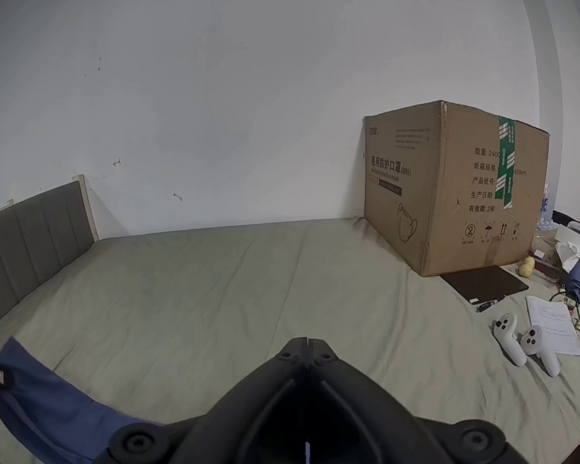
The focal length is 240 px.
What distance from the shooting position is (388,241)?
90.1 cm

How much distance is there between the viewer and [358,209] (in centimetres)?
119.6

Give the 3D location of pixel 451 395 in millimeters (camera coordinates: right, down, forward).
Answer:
(264, 272, 285)

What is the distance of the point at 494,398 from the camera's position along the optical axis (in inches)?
9.73

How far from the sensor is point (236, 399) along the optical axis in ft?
0.213

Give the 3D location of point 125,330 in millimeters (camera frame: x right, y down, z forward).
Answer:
(-401, 232, 475)

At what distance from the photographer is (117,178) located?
3.526ft

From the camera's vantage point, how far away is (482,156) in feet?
1.684

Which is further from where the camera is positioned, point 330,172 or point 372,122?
point 330,172

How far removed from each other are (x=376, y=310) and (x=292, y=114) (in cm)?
89.3

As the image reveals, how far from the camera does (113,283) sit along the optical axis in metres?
0.684

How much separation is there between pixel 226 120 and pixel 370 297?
0.945 m

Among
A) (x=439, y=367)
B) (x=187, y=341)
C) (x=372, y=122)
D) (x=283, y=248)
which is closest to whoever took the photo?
(x=439, y=367)

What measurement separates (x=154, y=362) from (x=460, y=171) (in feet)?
2.770

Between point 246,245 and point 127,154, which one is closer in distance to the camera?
point 246,245

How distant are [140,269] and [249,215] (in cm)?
57.5

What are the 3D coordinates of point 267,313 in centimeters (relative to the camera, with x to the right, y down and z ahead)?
(-5.2, 18.7, 54.2)

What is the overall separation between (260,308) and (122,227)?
1079 mm

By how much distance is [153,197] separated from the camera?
44.29 inches

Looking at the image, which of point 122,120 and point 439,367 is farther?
point 122,120

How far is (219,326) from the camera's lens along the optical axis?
50.3 cm

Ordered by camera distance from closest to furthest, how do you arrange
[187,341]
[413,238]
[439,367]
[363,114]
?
1. [439,367]
2. [187,341]
3. [413,238]
4. [363,114]

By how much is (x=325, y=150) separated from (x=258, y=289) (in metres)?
0.741
